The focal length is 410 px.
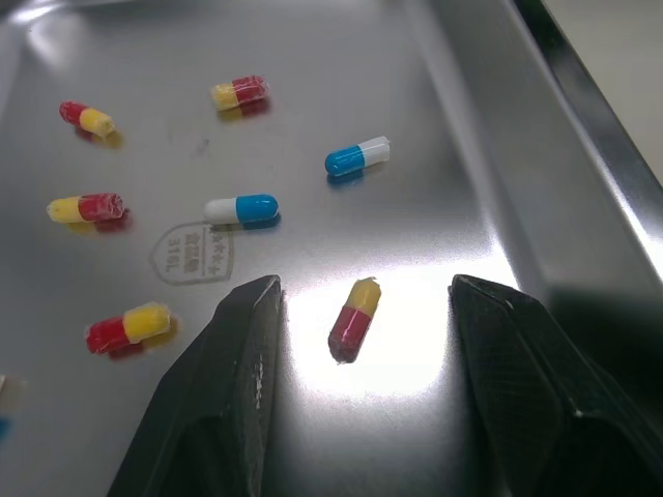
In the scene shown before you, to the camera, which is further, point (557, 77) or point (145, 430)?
point (557, 77)

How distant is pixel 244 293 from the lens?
9.8 centimetres

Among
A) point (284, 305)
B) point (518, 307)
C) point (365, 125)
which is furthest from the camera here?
point (365, 125)

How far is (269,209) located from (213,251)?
2.0 centimetres

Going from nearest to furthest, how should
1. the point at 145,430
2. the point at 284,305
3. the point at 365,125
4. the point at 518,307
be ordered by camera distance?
the point at 145,430 → the point at 518,307 → the point at 284,305 → the point at 365,125

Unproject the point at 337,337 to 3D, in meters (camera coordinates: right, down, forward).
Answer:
(0.001, 0.021, 0.097)

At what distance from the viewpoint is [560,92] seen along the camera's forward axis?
0.105 metres

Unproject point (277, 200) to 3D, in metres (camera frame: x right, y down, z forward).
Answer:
(-0.017, -0.014, 0.121)

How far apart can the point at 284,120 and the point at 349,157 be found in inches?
1.23

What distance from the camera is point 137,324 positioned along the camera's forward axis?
100 mm

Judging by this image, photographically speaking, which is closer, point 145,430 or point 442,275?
point 145,430

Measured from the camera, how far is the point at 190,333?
103mm

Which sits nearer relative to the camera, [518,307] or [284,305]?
[518,307]

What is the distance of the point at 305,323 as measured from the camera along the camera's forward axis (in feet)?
0.337

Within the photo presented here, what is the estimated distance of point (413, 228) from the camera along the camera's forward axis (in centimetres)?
11.3

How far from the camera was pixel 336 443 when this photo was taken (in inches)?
3.50

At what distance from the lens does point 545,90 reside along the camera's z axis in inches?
4.29

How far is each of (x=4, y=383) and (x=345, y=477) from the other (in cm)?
8.7

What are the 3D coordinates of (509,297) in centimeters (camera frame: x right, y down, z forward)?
(3.8, 1.1, 8.8)

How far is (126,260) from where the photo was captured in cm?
11.5

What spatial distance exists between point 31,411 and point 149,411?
0.057 m

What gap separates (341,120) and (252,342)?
0.266 ft

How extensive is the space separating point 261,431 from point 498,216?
3.17 inches
